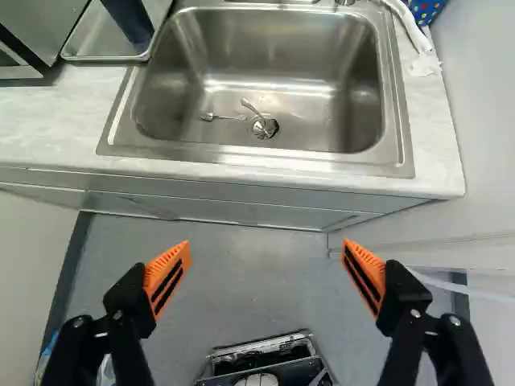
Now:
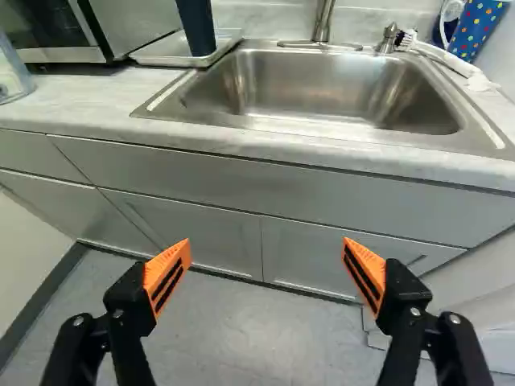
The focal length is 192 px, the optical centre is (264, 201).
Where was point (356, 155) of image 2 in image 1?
[287, 181]
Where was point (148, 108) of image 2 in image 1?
[109, 141]
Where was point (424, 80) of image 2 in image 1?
[375, 56]
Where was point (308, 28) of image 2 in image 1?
out of view
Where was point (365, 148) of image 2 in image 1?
[294, 175]
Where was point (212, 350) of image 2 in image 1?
[218, 274]
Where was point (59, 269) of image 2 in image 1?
[77, 236]
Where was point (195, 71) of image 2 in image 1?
[136, 69]
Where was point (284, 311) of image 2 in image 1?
[268, 242]
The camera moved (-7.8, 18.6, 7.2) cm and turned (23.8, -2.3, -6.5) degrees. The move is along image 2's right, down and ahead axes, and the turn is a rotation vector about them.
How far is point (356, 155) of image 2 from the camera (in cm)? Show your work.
Match in image 1: (287, 181)
Lens distortion: small
With the camera's turn undone = (287, 181) rotated by (-23.8, 2.3, 6.5) degrees = (294, 266)
Shift in y = 266 − 155 = 111 px
Pixels from centre = 266 − 201 = 65 px
Depth = (focal length × move down − pixels from centre × move ahead) ÷ shift = (192 × 18.6 − 65 × 7.2) ÷ 111 = (3571.2 − 468) ÷ 111 = 3103.2 ÷ 111 = 28.0 cm
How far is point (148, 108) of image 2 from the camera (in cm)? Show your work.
Match in image 1: (109, 141)
Lens distortion: small
With the camera's turn undone = (109, 141) rotated by (-23.8, 2.3, 6.5) degrees = (132, 208)
Shift in y = 208 − 108 = 100 px
Pixels from centre = 208 − 201 = 7 px
Depth = (focal length × move down − pixels from centre × move ahead) ÷ shift = (192 × 18.6 − 7 × 7.2) ÷ 100 = (3571.2 − 50.4) ÷ 100 = 3520.8 ÷ 100 = 35.2 cm
